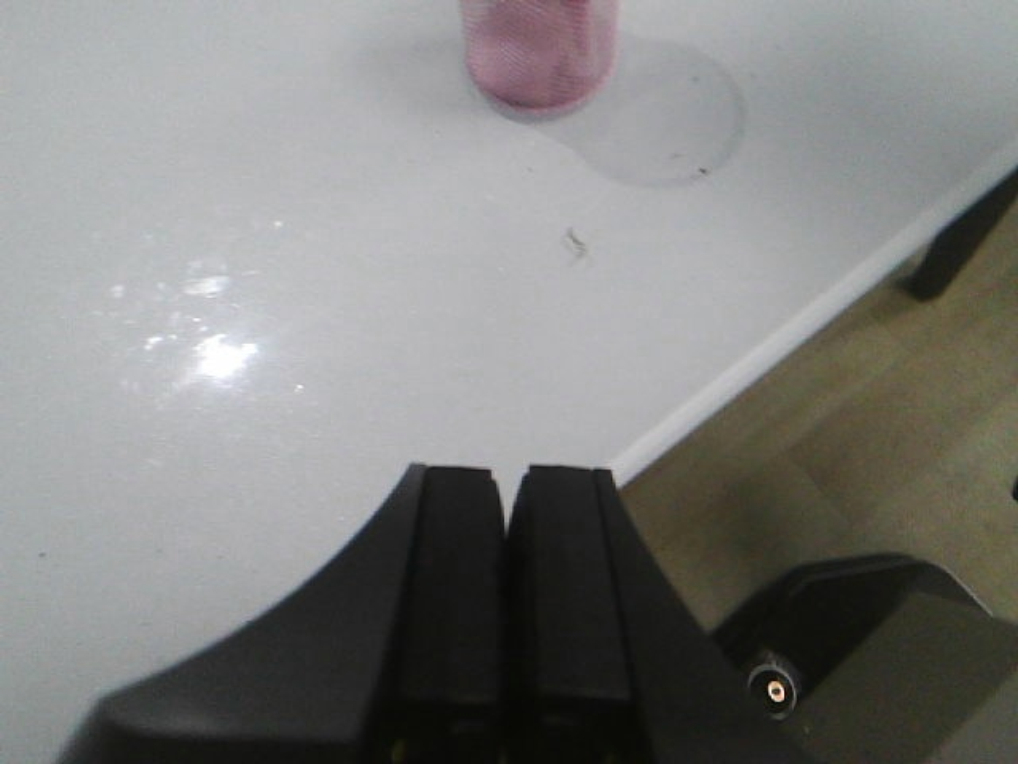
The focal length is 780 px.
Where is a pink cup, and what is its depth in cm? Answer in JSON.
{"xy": [538, 54], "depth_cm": 37.2}
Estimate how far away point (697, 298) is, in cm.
36.4
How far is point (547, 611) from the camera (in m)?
0.080
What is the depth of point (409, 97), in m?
0.418
